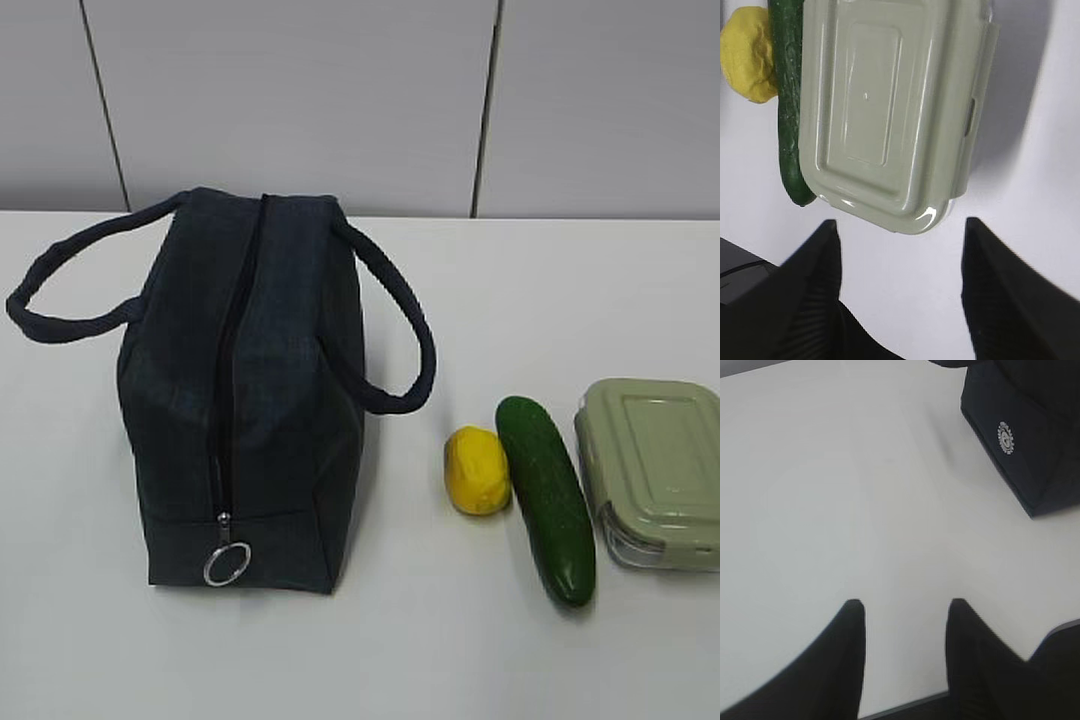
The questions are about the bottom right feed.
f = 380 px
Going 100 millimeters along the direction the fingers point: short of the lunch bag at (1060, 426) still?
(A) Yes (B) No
(A)
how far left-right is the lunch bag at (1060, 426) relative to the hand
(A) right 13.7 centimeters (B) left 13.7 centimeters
(A)
